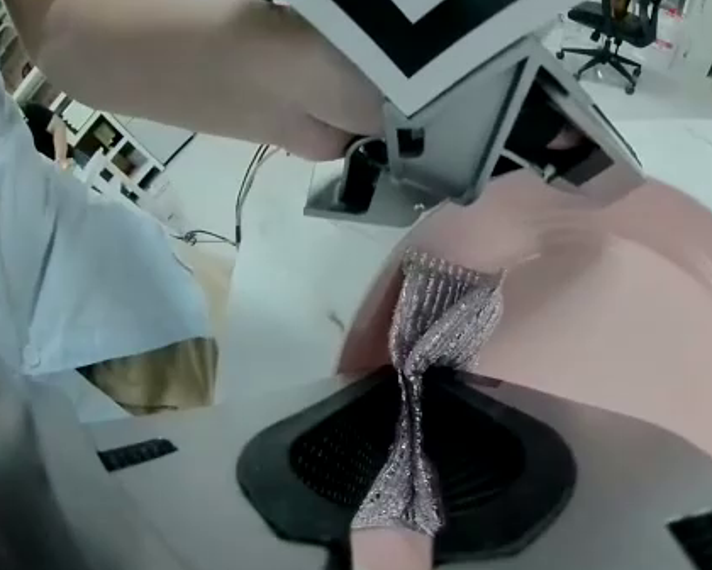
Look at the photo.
Q1. In this image, which is closer: the point at [623, 72] or the scrubber near [438, 312]? Answer in JSON.
A1. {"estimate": "scrubber near [438, 312]"}

Q2. Say the depth of the point at [365, 363]. Give it in inches. Answer in JSON.
A2. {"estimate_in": 4.6}

Q3. Quick one: the point at [309, 380] or the point at [561, 145], which is farther out from the camera? Answer in JSON.
A3. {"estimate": "point at [309, 380]"}

Q4. How far do you reckon the point at [623, 72] is from the point at [309, 380]? Give it in inches. Answer in JSON.
A4. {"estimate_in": 91.5}

